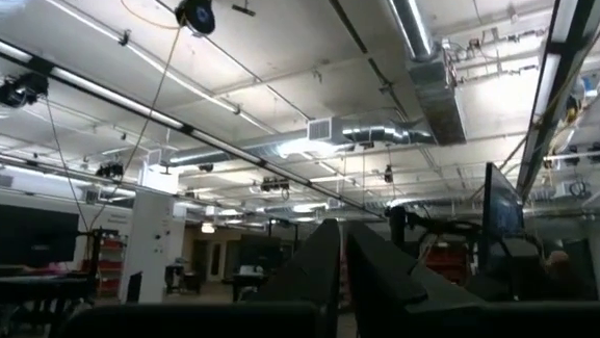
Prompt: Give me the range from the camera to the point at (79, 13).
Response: 2629 mm.

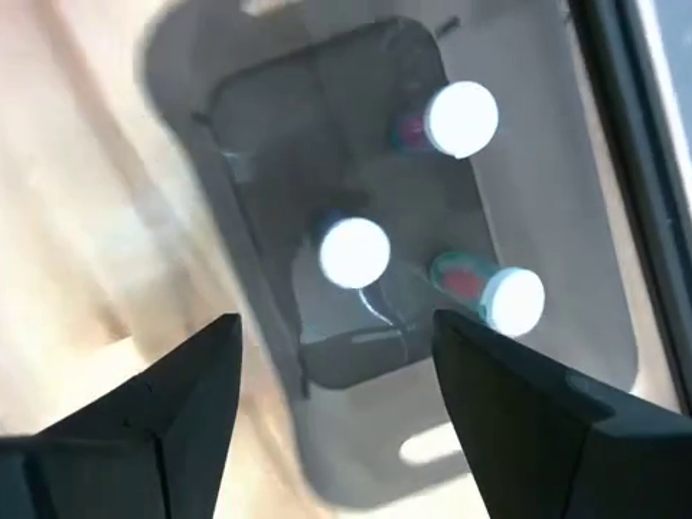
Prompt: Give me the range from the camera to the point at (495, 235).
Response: 263 mm.

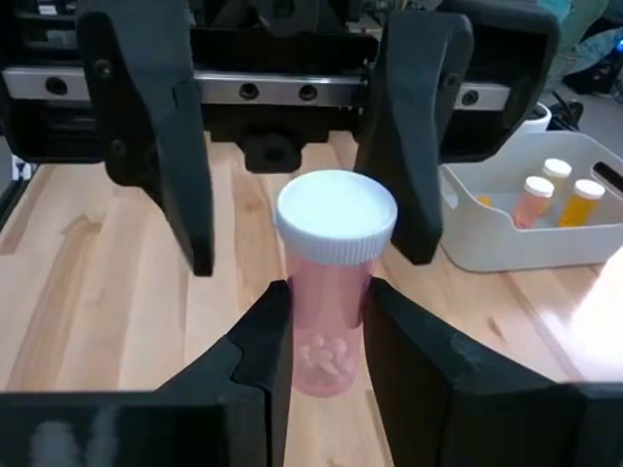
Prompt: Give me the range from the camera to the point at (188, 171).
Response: 83 mm.

